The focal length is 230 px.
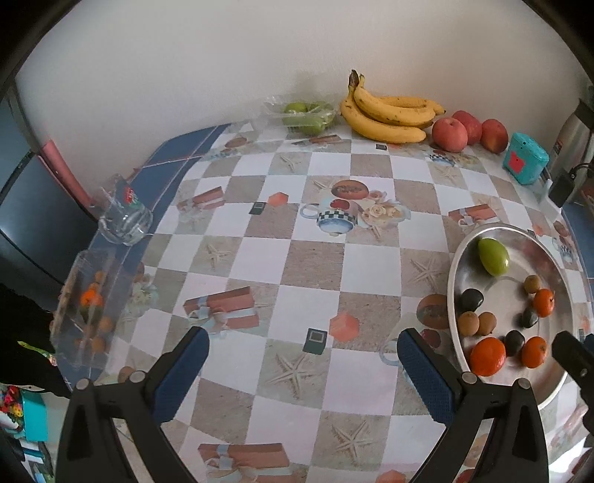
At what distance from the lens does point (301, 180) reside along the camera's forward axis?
338mm

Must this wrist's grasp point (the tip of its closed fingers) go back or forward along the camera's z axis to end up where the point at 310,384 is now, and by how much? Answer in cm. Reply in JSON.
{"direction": "forward", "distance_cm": 6.5}

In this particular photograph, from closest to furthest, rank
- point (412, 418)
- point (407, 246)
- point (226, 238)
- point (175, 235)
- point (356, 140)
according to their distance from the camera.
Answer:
point (412, 418) → point (407, 246) → point (226, 238) → point (175, 235) → point (356, 140)

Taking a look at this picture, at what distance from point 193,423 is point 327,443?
0.471 ft

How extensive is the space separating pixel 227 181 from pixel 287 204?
0.430 ft

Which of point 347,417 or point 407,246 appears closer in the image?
point 347,417

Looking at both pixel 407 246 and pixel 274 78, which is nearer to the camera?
pixel 407 246

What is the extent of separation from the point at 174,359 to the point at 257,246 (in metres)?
0.221

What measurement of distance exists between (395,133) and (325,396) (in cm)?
42.0

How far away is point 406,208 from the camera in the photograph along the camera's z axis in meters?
0.282

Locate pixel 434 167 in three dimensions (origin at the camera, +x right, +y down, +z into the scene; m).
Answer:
(0.227, -0.159, 0.314)

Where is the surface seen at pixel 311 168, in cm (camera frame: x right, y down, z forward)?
(1.7, -15.1, 34.9)

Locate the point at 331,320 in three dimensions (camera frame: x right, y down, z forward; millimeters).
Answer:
(31, 60, 226)

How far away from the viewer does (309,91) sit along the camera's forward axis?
428 mm

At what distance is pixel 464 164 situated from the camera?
0.313m

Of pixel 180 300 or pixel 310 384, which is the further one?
pixel 180 300

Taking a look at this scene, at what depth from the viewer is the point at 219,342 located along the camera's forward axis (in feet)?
0.755

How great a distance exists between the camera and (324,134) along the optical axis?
409 mm

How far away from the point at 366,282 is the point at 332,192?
0.146m

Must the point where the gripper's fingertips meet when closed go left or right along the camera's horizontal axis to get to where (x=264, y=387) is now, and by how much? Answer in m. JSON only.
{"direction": "left", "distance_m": 0.036}

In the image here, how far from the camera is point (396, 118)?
0.327 m

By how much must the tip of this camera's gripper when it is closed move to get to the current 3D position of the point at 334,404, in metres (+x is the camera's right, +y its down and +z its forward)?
(0.032, 0.099, 0.052)

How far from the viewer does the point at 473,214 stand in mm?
260

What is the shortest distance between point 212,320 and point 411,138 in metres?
0.434

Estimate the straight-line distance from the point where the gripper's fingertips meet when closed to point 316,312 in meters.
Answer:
0.105

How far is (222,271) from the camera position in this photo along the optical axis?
0.277 metres

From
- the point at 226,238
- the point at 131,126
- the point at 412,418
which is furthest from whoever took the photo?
the point at 131,126
